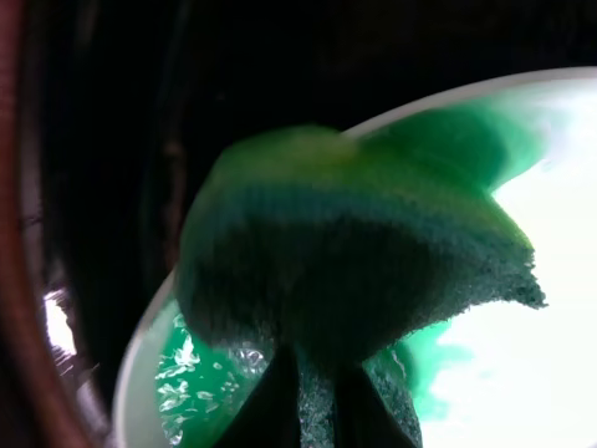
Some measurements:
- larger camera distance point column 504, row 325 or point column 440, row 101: Point column 504, row 325.
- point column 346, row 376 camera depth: 7.6 cm.
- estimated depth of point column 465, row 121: 7.7 cm.
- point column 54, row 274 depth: 9.3 cm.
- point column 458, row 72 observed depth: 7.8 cm.
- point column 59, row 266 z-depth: 9.3 cm.
